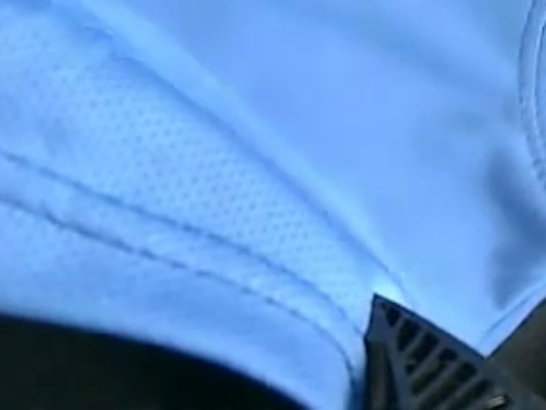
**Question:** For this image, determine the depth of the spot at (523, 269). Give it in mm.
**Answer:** ~186 millimetres

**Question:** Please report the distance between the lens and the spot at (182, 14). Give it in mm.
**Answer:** ~145 millimetres

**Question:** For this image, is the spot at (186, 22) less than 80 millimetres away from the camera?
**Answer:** No

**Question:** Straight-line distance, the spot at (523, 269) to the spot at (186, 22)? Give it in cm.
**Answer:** ~9.2 centimetres

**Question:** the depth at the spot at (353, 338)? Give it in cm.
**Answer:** ~12.3 centimetres

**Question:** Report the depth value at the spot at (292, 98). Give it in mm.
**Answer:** ~156 millimetres

